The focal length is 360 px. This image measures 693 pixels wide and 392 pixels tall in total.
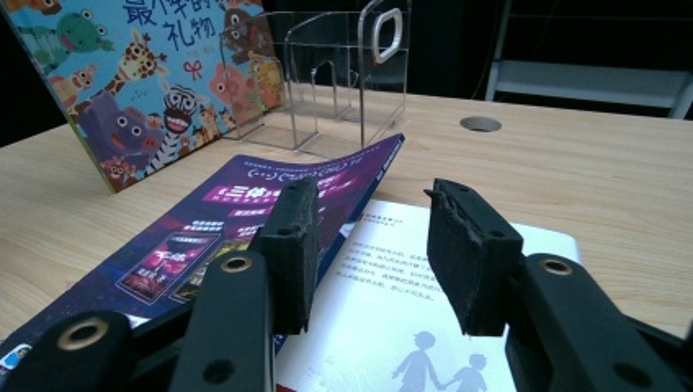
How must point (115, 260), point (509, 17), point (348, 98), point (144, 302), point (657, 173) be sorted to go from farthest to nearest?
point (509, 17), point (348, 98), point (657, 173), point (115, 260), point (144, 302)

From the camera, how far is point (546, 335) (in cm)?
5.6

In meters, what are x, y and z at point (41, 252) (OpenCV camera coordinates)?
(-0.239, 0.045, 0.277)

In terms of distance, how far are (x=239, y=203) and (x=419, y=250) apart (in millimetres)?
171

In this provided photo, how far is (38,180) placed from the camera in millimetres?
374

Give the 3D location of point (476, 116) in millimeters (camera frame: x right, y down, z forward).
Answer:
(170, -103, 461)

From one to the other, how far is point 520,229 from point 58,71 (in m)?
0.38

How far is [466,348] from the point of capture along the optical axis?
0.494 ft

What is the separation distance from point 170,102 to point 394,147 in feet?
0.83

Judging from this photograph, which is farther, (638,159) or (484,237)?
(638,159)

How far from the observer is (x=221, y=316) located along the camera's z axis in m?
0.06

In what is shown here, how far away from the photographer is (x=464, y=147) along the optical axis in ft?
1.28

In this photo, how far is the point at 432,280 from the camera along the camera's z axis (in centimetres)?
18.3

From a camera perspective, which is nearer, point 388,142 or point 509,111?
point 388,142

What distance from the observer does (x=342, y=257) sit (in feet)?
0.66

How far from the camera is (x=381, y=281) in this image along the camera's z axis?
18.4 centimetres

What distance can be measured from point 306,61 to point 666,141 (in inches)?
15.64

